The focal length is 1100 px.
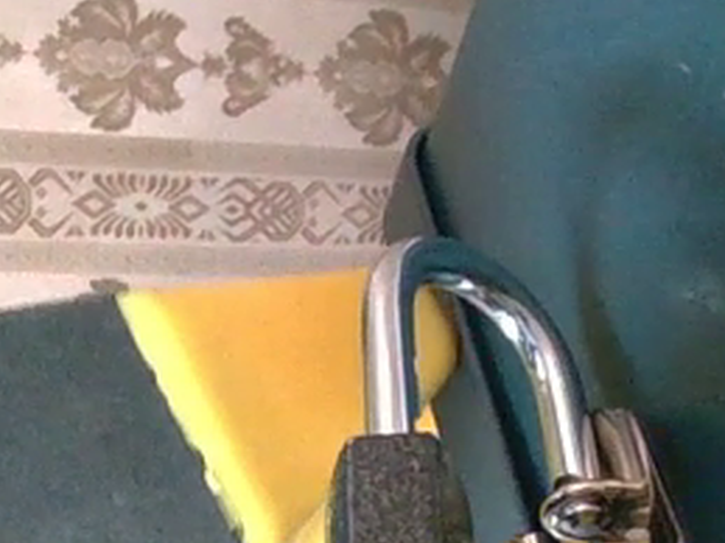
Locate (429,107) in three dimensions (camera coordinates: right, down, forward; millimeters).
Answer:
(36, -85, 584)

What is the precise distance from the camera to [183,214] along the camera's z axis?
1.834 ft

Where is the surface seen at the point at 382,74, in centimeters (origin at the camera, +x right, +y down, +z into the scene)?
(1.0, -10.1, 57.6)

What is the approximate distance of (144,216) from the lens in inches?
21.82

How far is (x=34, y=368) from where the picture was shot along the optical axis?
12.6 cm

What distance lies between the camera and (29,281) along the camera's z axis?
543 millimetres

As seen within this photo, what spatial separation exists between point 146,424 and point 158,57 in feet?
1.464

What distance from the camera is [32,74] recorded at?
1.751ft

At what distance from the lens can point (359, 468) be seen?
94mm

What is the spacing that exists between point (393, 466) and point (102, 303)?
48mm

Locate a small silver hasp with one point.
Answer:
(606, 530)

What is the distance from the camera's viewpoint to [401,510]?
91 mm

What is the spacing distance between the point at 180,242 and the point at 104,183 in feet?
0.153

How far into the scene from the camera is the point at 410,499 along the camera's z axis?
9.2 cm

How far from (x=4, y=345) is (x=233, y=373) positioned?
1.05 inches

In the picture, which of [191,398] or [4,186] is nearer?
[191,398]

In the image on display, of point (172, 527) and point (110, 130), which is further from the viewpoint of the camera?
point (110, 130)
